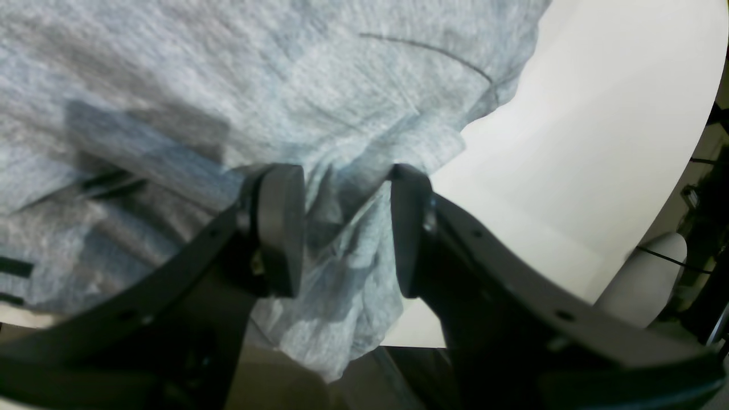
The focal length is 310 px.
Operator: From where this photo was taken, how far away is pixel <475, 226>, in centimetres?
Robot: Roughly 8 centimetres.
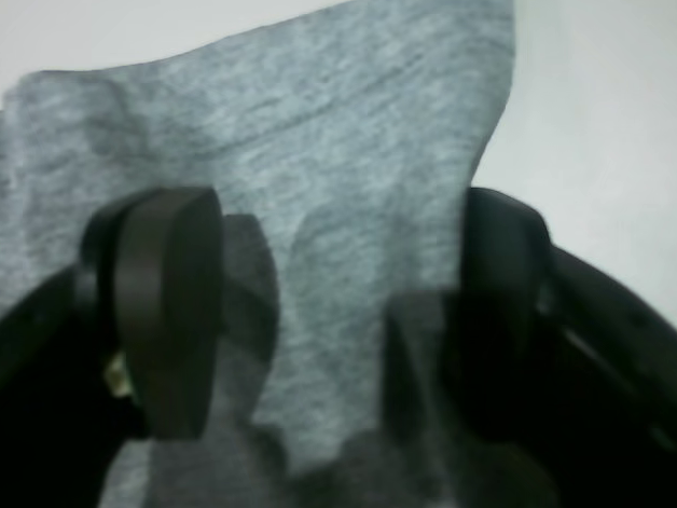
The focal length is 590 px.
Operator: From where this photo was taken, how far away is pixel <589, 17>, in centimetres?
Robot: Roughly 11 centimetres.
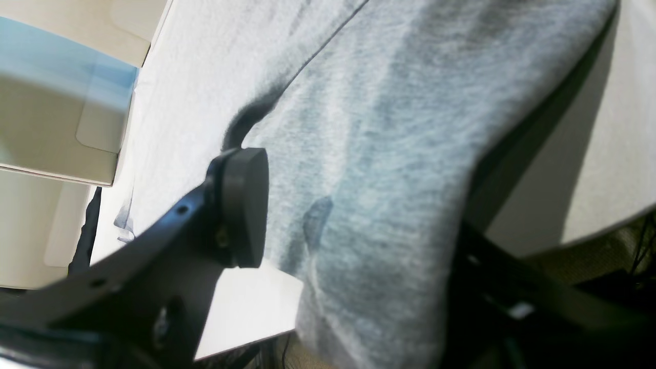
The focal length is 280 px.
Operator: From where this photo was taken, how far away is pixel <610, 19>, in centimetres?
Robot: Roughly 7 centimetres.
